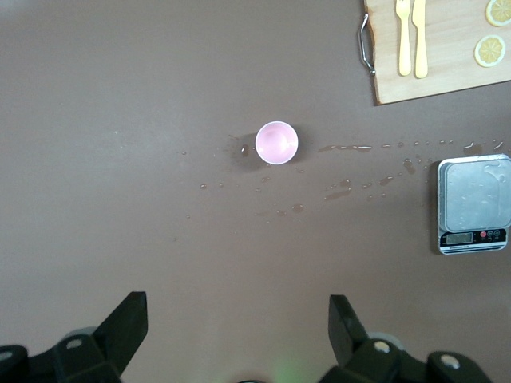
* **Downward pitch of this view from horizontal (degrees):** 82 degrees
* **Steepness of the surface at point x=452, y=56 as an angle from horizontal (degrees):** 2 degrees
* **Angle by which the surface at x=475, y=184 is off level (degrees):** 3 degrees
